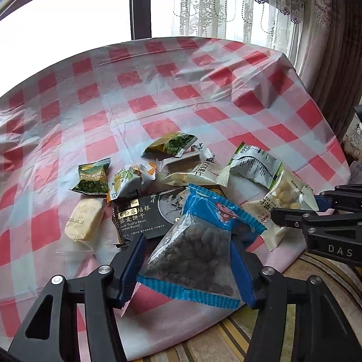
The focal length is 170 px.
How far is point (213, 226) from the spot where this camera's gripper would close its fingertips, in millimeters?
29

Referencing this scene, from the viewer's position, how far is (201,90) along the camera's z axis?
39.4 cm

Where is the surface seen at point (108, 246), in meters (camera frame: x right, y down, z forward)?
(-0.078, 0.068, 0.161)

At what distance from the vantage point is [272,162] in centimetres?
20.8

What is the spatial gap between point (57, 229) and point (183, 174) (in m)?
0.174

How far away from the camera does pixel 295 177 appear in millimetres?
166

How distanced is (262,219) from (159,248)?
0.124m

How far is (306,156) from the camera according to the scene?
0.853 ft

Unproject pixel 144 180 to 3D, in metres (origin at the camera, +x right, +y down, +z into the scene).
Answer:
(-0.040, 0.000, 0.183)

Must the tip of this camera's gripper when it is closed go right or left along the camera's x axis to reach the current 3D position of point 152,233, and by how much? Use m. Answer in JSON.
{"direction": "left", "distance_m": 0.030}

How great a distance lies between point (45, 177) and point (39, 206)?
0.063m

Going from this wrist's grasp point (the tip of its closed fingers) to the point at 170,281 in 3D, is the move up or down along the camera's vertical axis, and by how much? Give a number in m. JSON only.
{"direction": "down", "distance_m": 0.018}

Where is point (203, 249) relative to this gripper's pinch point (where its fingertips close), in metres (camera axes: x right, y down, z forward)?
(0.011, 0.000, -0.025)

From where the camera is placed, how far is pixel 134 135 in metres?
0.286

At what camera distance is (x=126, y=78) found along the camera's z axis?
0.381 metres

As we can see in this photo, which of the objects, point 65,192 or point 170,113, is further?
point 170,113

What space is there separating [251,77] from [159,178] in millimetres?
351

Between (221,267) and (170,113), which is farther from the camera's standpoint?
(170,113)

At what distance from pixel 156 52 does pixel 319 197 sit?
0.538 m

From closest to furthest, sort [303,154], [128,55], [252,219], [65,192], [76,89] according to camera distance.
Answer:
[252,219]
[65,192]
[303,154]
[76,89]
[128,55]

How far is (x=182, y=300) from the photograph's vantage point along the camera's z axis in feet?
0.417

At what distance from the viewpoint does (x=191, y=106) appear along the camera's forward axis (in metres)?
0.355

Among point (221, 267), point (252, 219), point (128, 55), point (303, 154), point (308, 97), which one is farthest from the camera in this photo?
point (128, 55)

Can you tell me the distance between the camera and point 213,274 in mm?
99

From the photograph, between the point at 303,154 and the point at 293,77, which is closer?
the point at 303,154

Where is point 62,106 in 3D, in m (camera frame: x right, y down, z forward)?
(-0.302, -0.196, 0.332)

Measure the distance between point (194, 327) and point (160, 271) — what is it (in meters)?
0.077
